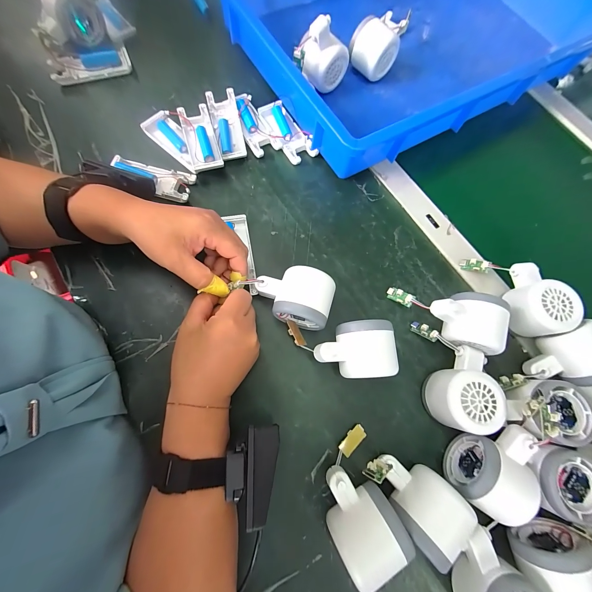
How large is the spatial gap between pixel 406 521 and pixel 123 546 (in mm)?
223

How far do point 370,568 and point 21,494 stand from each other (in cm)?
24.8

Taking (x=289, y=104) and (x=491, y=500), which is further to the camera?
(x=289, y=104)

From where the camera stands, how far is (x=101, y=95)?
390 millimetres

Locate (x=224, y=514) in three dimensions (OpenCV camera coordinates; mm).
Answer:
(-58, 177, 213)

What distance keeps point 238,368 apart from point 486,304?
25.8cm

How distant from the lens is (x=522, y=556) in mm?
231

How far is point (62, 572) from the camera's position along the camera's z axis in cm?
15.8

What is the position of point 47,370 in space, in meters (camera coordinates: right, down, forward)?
(-0.197, 0.059, 0.209)

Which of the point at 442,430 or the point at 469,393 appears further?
the point at 442,430

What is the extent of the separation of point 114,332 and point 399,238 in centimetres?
36.2

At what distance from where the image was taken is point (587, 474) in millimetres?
239

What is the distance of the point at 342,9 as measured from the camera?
480 millimetres

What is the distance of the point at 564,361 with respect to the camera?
0.28m

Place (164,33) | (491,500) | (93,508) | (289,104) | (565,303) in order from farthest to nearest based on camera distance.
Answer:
(164,33)
(289,104)
(565,303)
(491,500)
(93,508)

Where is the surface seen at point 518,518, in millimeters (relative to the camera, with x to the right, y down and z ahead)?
(194, 194, 229)

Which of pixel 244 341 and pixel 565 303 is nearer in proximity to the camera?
pixel 244 341

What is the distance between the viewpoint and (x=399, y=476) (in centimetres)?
24.7

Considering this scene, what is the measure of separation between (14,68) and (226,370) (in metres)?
0.52

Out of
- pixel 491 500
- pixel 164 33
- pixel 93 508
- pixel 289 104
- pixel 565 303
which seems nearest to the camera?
pixel 93 508

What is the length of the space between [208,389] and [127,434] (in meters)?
0.09

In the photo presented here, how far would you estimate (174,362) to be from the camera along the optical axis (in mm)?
233

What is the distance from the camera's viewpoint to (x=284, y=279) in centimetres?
28.4
